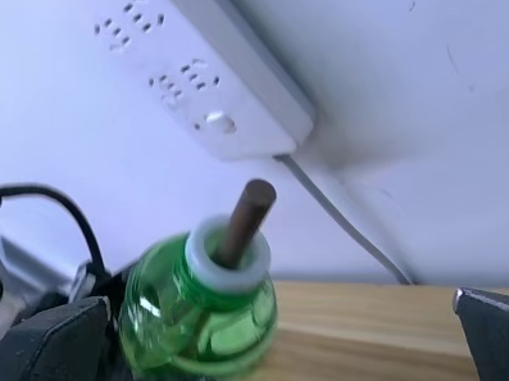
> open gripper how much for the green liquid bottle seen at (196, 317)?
Roughly 0.045m.
